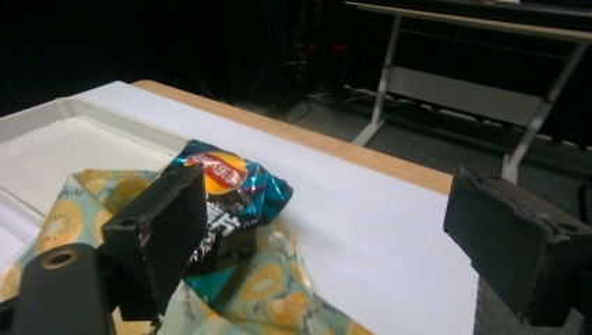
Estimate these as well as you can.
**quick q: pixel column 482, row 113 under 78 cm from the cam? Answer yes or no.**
no

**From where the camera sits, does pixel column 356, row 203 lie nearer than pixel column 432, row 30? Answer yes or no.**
yes

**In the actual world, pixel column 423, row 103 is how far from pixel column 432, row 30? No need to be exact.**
roughly 62 cm

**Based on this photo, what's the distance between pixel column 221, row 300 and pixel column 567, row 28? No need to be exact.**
About 138 cm apart.

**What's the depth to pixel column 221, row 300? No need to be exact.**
27 cm or so.

